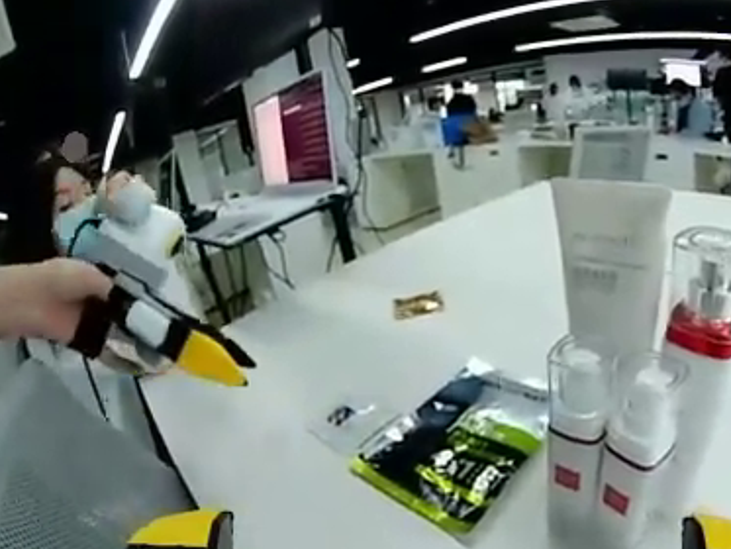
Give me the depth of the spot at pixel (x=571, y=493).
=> 6.6 inches
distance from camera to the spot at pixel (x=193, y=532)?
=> 3.5 inches
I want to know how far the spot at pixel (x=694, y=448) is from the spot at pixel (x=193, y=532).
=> 8.4 inches
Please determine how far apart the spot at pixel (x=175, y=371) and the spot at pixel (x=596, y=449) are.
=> 21.9 inches
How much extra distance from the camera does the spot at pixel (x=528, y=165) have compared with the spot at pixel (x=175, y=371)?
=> 79.2 inches
